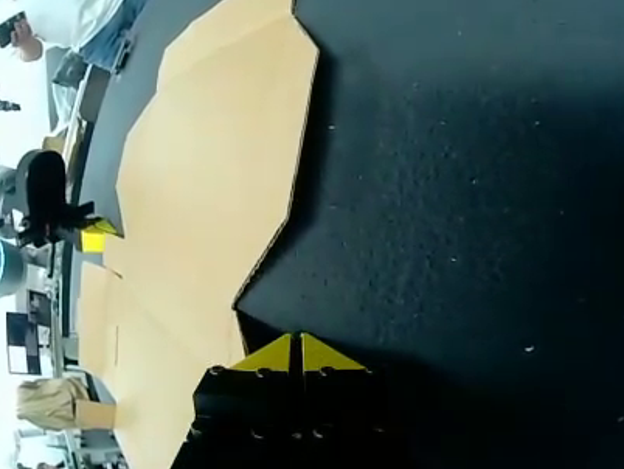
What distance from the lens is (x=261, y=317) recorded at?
0.12 meters

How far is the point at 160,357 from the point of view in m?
0.19

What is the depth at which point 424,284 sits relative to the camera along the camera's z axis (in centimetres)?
8.1

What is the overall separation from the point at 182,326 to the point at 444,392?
5.58 inches

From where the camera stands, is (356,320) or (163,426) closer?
(356,320)

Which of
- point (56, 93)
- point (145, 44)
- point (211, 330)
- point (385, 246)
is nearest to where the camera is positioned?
point (385, 246)

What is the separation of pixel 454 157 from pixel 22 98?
326.5 centimetres

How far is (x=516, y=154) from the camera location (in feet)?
0.22

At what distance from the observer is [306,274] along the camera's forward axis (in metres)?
0.11

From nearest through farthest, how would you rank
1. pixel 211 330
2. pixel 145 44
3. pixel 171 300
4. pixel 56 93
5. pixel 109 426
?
pixel 211 330, pixel 171 300, pixel 109 426, pixel 145 44, pixel 56 93

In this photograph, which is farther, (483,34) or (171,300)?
(171,300)

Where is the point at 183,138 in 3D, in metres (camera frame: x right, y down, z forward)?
(-0.081, -0.060, 0.189)

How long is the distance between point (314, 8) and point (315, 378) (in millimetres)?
146

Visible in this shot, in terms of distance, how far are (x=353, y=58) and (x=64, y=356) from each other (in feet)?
9.81

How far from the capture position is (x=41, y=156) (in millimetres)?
267

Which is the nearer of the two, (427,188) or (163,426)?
(427,188)

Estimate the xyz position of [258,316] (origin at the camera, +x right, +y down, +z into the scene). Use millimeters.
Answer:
(-21, 32, 124)

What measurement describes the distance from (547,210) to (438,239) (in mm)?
29

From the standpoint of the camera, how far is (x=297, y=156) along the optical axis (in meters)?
0.11

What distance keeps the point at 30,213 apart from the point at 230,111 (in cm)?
29.5

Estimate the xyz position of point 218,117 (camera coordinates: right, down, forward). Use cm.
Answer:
(-5.0, -6.2, 16.2)

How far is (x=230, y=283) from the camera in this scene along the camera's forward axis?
5.34 inches

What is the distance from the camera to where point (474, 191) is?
74mm
